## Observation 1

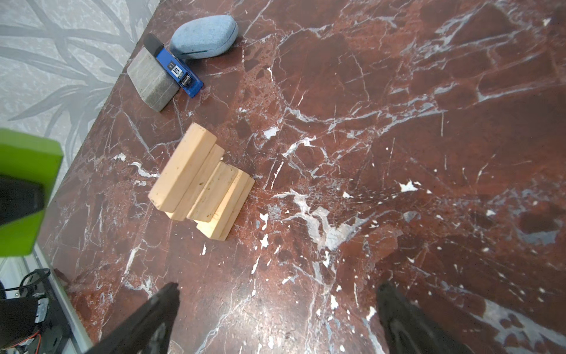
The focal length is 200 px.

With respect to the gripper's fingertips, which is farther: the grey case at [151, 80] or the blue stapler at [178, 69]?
The grey case

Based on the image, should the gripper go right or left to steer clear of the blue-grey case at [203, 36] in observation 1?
Right

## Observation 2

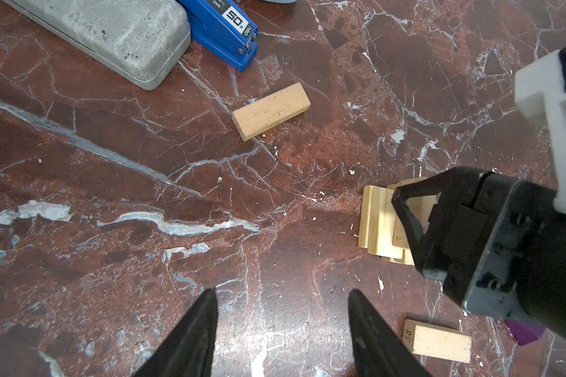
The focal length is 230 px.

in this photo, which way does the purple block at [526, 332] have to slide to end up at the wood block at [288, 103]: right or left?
Left

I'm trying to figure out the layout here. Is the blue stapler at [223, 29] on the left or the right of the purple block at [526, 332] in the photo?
Left

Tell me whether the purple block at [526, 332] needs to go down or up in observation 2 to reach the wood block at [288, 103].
Up

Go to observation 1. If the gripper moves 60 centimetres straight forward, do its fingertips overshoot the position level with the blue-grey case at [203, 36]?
Yes

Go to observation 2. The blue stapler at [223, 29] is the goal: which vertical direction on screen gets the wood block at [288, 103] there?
Up

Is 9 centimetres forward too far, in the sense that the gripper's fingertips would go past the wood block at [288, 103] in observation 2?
No

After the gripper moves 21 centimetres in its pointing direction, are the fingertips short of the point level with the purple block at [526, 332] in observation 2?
No

